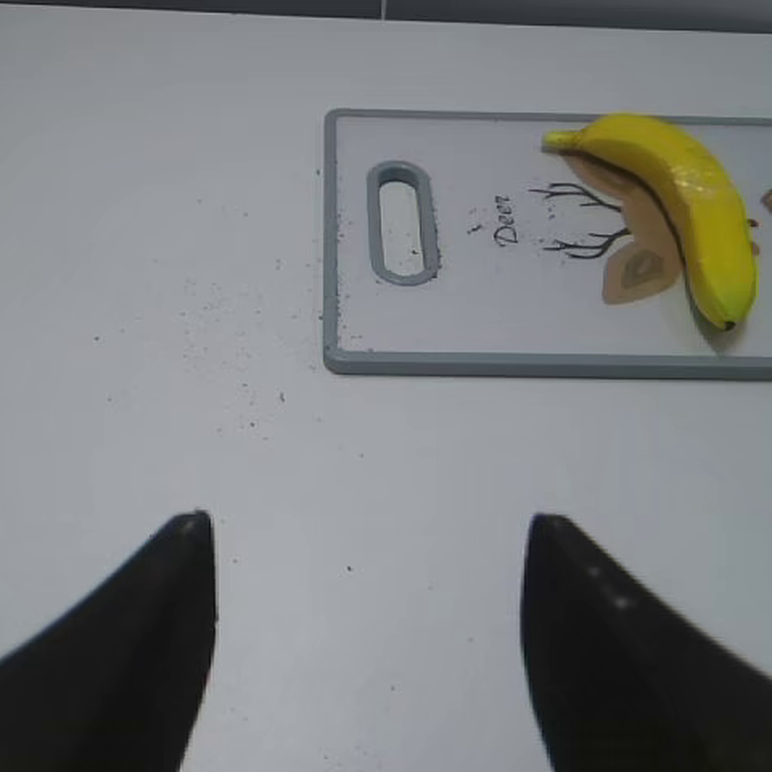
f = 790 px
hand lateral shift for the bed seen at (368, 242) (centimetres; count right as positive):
Not visible
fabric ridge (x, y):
Fabric ridge not visible
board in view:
Yes
